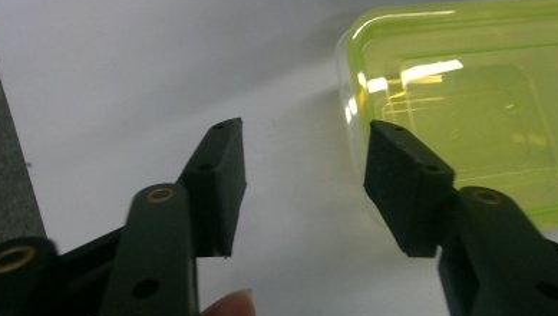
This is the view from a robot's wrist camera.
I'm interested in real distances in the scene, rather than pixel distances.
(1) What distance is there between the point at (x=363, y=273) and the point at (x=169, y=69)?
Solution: 16.0cm
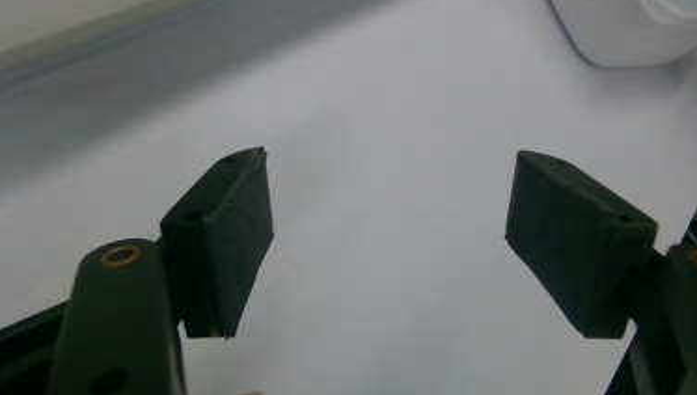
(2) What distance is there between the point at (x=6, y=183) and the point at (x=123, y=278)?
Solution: 13.2cm
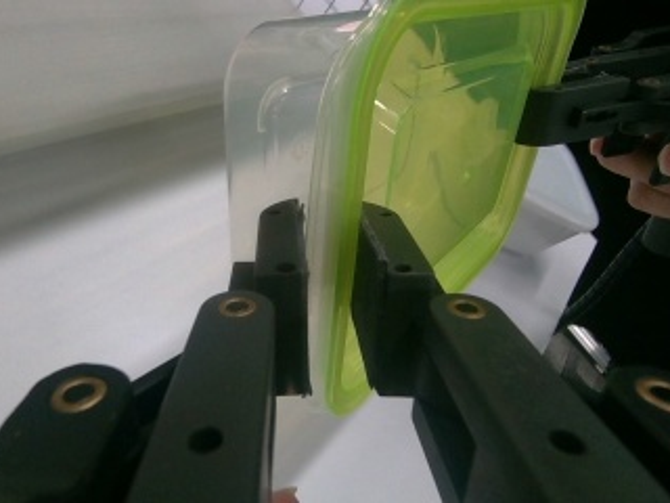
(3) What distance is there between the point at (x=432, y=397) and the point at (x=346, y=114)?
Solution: 5.6cm
